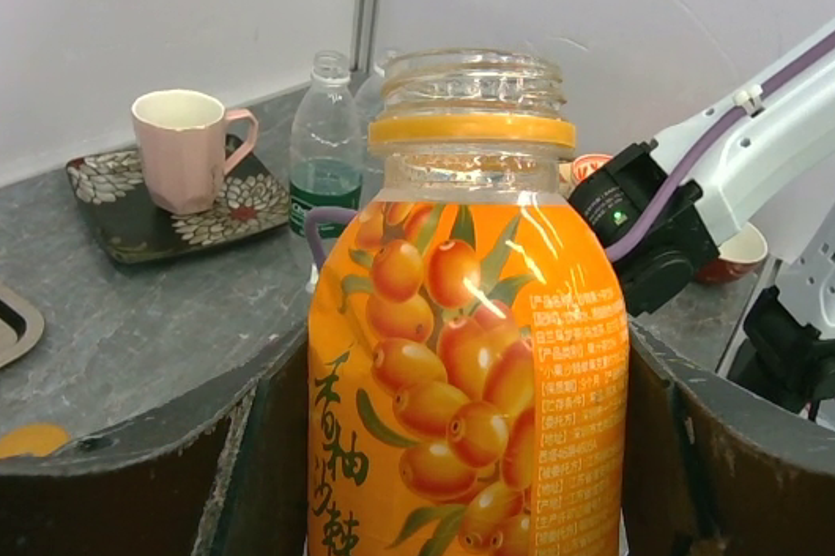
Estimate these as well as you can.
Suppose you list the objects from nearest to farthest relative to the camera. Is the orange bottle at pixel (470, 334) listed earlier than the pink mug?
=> Yes.
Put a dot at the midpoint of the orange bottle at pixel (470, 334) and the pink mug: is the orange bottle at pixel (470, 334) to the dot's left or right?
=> Right.
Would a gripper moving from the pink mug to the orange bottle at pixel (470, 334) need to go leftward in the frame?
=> No.
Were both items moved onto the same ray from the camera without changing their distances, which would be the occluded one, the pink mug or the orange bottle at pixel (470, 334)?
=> The pink mug.
